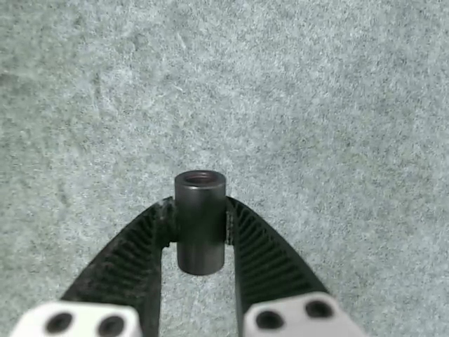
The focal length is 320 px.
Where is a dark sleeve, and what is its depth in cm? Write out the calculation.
Position in the image: (200, 222)
Edge pixels: (200, 170), (200, 274)
Size in pixels = 274 - 170 = 104 px
Real size: about 4.3 cm
Depth = focal length * real size / size in pixels = 320 * 4.3 / 104 = 13.2 cm
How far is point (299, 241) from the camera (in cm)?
23.1
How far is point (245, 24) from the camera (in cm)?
20.1
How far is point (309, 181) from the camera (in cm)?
22.4
